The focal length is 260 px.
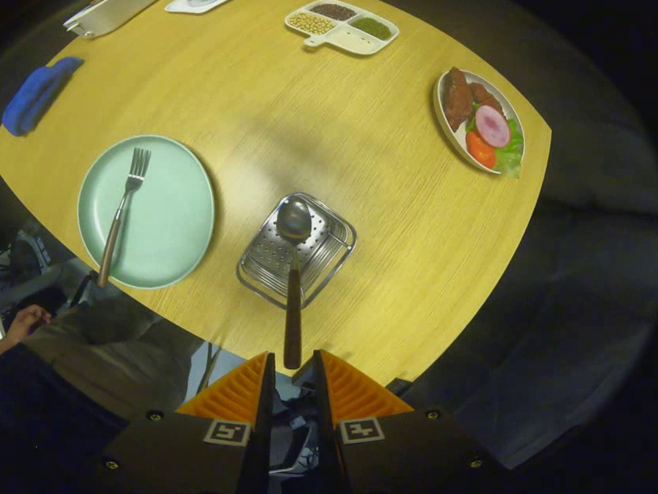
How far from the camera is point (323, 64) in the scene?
26.4 cm

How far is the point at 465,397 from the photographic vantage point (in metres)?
0.43

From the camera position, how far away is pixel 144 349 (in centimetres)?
37.6

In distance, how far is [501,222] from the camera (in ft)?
1.15

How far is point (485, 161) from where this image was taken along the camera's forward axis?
12.17 inches

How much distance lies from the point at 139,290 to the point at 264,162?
0.27 metres

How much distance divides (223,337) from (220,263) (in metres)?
0.13

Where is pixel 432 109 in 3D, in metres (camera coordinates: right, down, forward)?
(0.155, -0.223, 0.297)

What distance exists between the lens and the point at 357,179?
0.30m

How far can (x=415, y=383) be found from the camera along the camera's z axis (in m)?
0.39

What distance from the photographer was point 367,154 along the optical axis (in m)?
0.30

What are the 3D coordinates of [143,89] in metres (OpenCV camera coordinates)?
(-0.248, -0.263, 0.223)

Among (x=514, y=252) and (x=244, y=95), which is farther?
(x=514, y=252)

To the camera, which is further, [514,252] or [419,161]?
[514,252]

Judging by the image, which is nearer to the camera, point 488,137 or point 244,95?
point 244,95

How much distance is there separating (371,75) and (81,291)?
4.737 feet

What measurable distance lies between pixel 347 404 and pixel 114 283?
376mm

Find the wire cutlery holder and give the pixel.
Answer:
(329, 257)
